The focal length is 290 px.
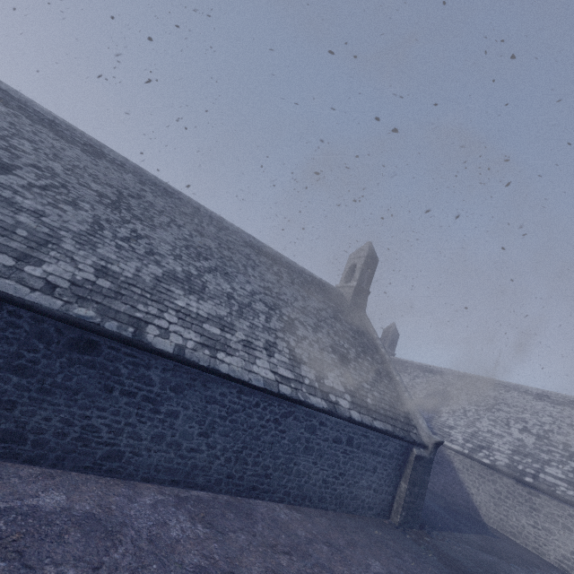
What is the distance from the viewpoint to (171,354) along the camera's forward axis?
22.5 feet

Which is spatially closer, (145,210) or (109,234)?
(109,234)

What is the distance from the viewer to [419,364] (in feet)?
97.8

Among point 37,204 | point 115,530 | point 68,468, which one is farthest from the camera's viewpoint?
point 37,204

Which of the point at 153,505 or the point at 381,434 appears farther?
the point at 381,434

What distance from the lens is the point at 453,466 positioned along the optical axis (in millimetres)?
18000

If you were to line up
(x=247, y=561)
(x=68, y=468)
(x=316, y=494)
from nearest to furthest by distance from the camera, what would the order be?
1. (x=247, y=561)
2. (x=68, y=468)
3. (x=316, y=494)

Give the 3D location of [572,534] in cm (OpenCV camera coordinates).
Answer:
(1309, 1132, 1315)

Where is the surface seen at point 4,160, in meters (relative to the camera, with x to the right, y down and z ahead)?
(-7.80, -3.50, 7.91)

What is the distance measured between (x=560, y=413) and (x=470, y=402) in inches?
199

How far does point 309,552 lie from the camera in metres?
6.60

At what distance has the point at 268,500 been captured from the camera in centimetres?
816

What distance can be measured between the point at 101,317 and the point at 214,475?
16.1 ft

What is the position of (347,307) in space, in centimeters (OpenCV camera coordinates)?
(352, 117, 1667)

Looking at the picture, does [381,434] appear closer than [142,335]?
No

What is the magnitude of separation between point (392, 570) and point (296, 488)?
117 inches

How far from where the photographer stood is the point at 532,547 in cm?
1393

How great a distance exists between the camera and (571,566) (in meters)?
12.8

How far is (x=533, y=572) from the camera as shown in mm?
11133

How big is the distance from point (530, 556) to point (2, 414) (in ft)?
67.5

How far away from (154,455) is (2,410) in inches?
122

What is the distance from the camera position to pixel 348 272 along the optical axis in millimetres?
18891

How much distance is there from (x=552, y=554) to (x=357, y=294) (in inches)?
592
